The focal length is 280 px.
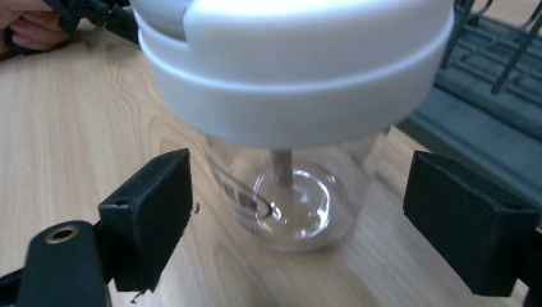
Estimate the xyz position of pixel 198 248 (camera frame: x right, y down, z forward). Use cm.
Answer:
(-3.6, 4.8, 13.8)

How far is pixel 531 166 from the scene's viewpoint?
14.5 centimetres

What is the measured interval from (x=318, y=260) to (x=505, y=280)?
7.6 centimetres

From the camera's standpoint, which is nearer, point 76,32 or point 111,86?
point 111,86

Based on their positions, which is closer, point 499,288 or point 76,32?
point 499,288

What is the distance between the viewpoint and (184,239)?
0.141 m

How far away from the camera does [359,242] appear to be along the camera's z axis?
13.5cm

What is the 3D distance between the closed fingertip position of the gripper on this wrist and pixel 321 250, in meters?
0.048

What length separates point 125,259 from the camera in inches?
2.56

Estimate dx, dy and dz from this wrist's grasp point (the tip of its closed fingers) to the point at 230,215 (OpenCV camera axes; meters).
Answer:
(-0.030, 0.027, 0.037)

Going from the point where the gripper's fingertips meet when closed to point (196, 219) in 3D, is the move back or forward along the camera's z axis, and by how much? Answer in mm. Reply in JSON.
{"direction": "forward", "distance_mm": 36}

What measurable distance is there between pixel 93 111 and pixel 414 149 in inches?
9.24

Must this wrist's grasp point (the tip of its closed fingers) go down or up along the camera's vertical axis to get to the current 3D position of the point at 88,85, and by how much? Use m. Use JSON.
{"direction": "up", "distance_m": 0.067}

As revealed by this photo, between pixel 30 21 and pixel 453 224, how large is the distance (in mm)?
365

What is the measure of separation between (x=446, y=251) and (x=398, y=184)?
0.082 meters

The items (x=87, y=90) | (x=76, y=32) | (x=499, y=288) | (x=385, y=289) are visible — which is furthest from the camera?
(x=76, y=32)

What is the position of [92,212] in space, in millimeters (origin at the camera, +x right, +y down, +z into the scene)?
(-101, 34, 156)

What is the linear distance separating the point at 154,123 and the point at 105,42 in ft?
0.532

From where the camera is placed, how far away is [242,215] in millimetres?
138

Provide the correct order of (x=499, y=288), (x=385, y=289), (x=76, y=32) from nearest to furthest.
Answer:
(x=499, y=288) → (x=385, y=289) → (x=76, y=32)

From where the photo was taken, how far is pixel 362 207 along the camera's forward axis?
0.481ft

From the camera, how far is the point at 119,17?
0.250m

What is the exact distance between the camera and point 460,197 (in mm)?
72

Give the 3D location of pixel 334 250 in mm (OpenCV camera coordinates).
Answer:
(31, 47, 133)

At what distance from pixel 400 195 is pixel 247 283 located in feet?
0.303

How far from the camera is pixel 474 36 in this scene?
245 millimetres

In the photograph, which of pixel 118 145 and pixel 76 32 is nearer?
pixel 118 145
